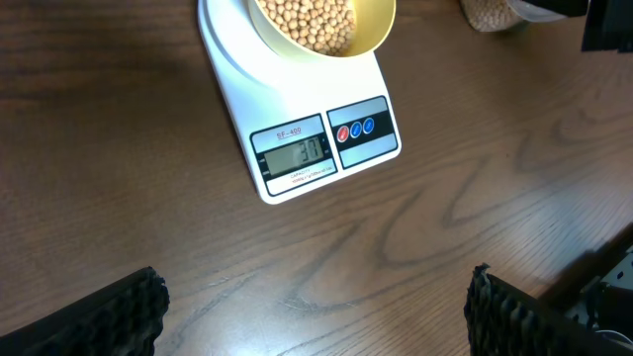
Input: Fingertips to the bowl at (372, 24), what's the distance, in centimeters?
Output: Roughly 23.9 cm
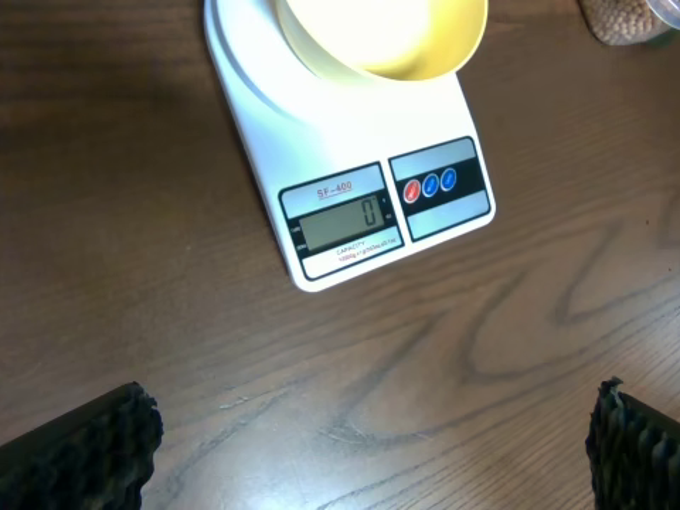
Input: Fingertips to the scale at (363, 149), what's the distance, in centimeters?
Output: Roughly 21.0 cm
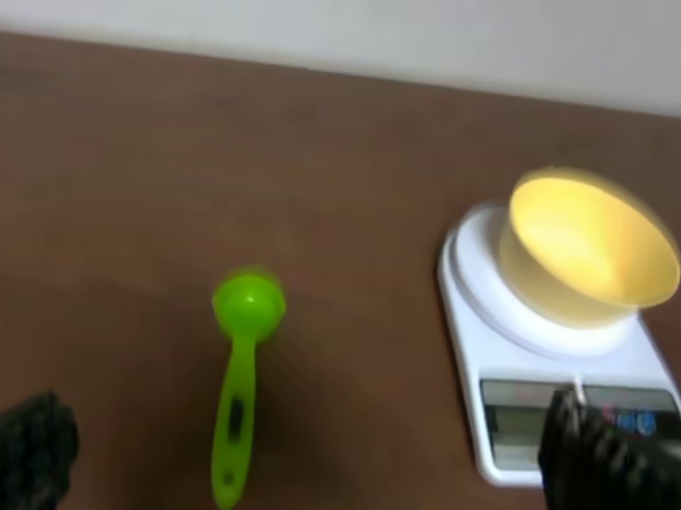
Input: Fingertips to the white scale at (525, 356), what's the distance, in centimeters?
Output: Roughly 28.7 cm
